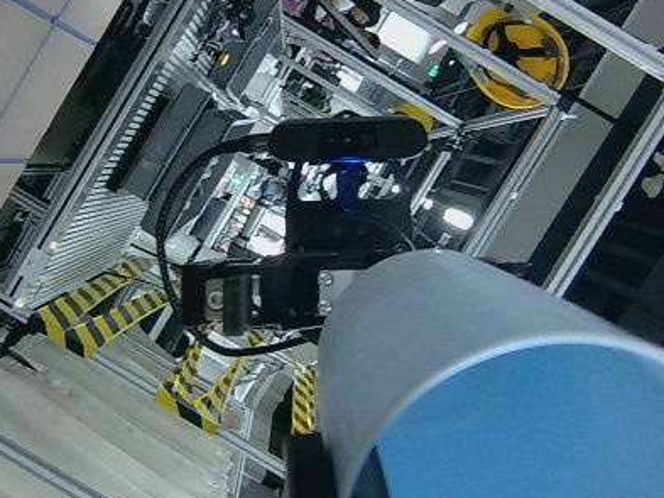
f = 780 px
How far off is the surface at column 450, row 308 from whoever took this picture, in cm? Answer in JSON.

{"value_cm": 16.3}

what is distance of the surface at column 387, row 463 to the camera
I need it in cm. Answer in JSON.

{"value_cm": 21.3}

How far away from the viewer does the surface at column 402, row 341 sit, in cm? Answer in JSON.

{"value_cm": 15.7}

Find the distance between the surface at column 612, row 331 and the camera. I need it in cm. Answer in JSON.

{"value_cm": 15.1}

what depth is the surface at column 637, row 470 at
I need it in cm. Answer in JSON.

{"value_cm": 19.0}

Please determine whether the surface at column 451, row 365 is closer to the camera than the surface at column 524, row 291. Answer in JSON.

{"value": true}

